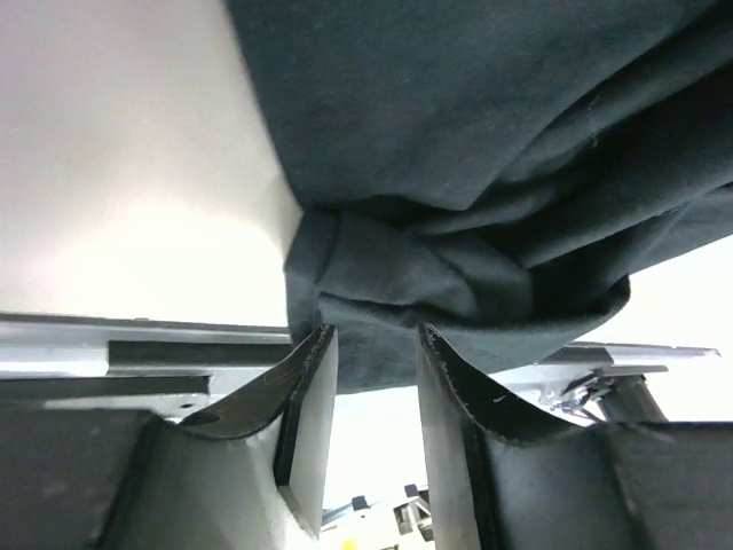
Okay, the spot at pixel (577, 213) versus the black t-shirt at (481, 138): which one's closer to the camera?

The black t-shirt at (481, 138)

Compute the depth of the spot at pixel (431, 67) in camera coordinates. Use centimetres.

10.8 centimetres

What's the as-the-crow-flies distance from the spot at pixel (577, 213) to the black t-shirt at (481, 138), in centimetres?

4.9 centimetres

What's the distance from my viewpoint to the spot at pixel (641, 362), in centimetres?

53.5 centimetres

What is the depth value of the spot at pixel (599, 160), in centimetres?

14.5 centimetres

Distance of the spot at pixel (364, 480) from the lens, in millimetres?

722 millimetres

